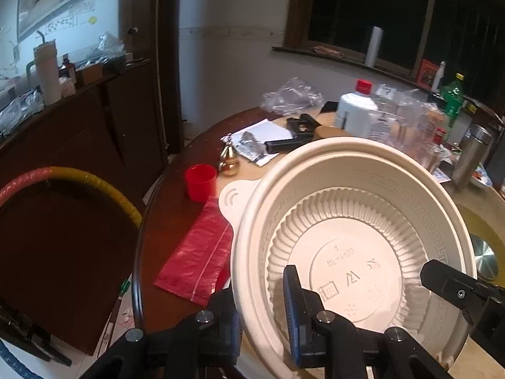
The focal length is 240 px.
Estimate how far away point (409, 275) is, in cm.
13.5
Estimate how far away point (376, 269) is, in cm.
13.8
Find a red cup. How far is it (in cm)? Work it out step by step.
Pixel: (199, 180)
Endpoints: (184, 181), (215, 185)
Size in pixels = sqrt((215 - 184)**2 + (185 - 181)**2) = 31 px
Physical size ~ 5.2 cm
Distance = focal length * physical size / size in pixels = 240 * 5.2 / 31 = 40.3 cm
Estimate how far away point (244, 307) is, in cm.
7.8
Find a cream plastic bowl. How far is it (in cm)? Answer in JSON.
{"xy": [355, 257], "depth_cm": 14.0}
